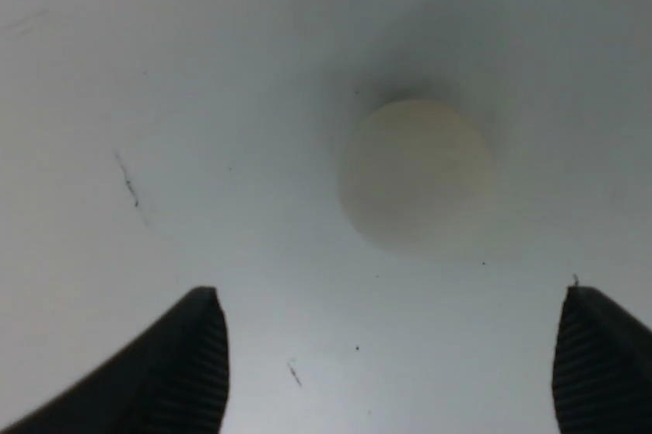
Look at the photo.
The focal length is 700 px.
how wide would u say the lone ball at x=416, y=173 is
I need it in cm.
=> around 4.9 cm
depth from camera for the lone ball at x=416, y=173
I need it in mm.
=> around 212 mm
